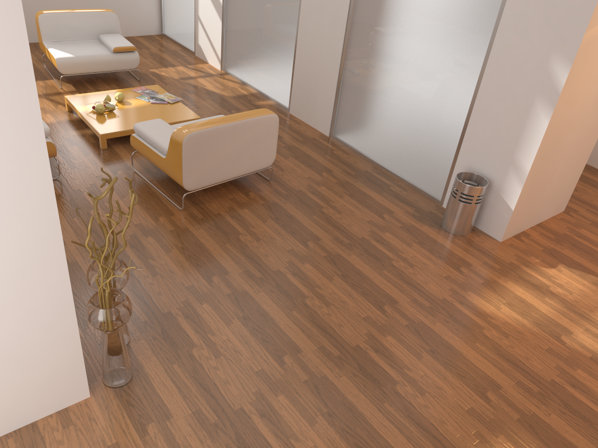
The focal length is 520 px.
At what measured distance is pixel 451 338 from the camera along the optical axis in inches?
125

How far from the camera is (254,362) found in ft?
9.32

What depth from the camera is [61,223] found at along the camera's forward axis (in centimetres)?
369

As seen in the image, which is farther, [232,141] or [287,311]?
[232,141]

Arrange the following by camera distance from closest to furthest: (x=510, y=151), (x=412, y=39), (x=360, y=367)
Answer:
(x=360, y=367) → (x=510, y=151) → (x=412, y=39)

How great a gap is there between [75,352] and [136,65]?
4.52m

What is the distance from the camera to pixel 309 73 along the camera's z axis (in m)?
5.45

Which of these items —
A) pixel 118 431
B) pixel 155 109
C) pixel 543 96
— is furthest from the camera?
pixel 155 109

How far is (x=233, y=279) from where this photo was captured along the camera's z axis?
3397mm

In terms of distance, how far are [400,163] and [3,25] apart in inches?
147

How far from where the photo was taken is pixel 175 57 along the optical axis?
23.4 feet

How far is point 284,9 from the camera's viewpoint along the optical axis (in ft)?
18.1

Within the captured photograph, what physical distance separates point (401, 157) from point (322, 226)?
4.02 feet

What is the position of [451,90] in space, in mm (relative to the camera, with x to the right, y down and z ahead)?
(1219, -1070, 4151)

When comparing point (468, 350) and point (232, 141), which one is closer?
point (468, 350)

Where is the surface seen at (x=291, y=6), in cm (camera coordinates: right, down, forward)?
(-8, -228, 542)

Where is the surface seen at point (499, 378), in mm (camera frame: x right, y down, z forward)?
(1135, 880, 2939)

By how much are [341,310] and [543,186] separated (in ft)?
6.70

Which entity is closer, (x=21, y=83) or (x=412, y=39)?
(x=21, y=83)

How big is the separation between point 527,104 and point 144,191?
2963 millimetres

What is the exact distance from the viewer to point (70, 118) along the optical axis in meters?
5.16

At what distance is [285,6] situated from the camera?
5.50 metres

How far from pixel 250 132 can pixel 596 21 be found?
2449mm
